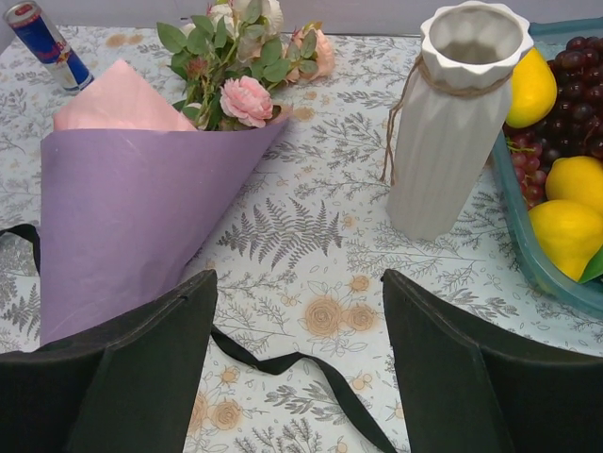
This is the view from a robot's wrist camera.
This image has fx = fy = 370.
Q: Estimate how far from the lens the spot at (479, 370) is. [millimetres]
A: I'd estimate 68mm.
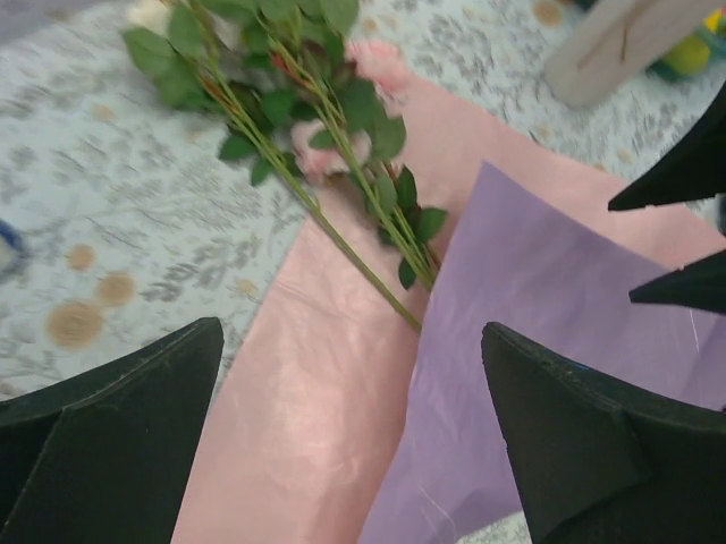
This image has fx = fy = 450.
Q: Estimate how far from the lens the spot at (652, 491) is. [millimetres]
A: I'd estimate 64mm.
